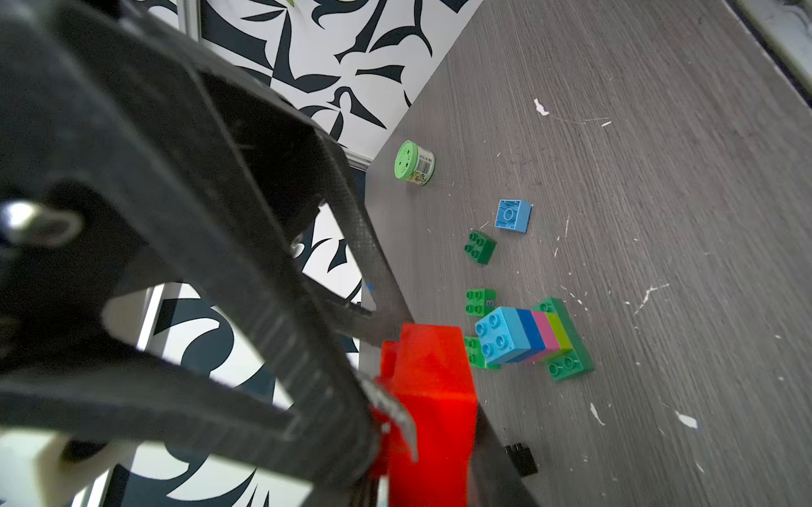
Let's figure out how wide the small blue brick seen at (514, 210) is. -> roughly 3.7 cm
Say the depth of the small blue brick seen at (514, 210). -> roughly 33.2 cm
